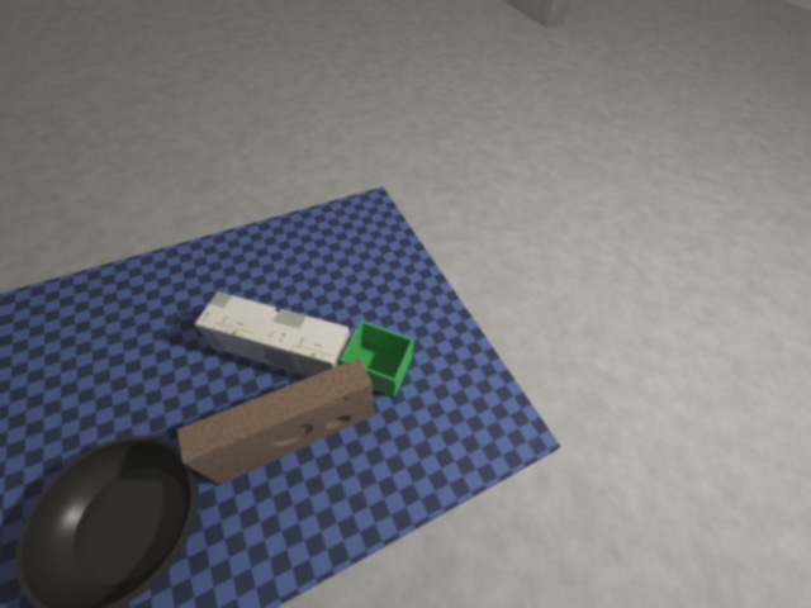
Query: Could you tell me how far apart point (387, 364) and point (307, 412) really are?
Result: about 17.1 cm
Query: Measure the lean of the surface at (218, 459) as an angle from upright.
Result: about 0 degrees
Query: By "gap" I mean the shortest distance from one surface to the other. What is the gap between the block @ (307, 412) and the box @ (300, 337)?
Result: about 2.7 cm
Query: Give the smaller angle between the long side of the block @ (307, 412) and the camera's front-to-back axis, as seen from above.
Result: about 61 degrees
